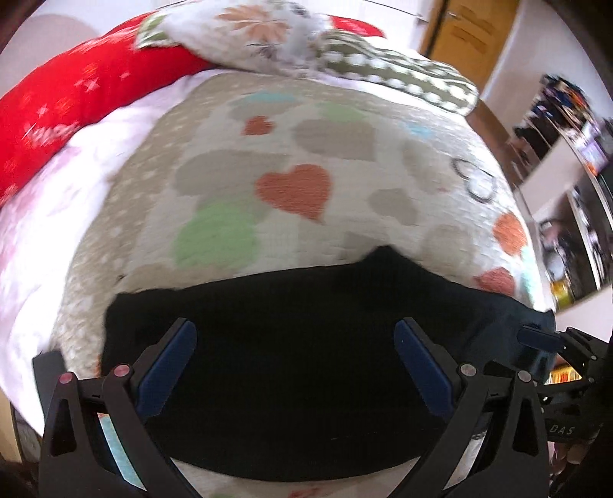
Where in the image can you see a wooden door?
(471,34)

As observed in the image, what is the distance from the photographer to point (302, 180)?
27.7 cm

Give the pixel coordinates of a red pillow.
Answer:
(69, 111)

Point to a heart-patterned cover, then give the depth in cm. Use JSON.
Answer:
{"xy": [290, 161], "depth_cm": 29.0}

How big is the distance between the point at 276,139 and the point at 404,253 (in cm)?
22.4

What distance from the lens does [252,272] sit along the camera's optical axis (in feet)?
0.72

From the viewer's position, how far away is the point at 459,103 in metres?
0.38

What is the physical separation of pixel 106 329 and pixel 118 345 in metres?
0.02

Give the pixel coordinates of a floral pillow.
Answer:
[276, 38]

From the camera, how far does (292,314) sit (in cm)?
18.5

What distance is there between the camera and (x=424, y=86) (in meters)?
0.39

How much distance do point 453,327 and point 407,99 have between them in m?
0.49

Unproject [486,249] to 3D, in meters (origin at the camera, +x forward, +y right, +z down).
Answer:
(0.245, 0.262, -0.002)

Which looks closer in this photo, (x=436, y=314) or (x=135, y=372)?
(x=135, y=372)

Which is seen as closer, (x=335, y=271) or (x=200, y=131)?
(x=335, y=271)

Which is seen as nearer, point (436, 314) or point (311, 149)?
point (436, 314)

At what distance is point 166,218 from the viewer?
0.24 metres

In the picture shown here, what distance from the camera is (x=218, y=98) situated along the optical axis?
1.175ft

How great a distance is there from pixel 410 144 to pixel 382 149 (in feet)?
0.21

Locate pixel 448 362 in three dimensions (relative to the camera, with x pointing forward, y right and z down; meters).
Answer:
(0.068, 0.058, 0.042)

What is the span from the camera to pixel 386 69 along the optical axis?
1.246 feet
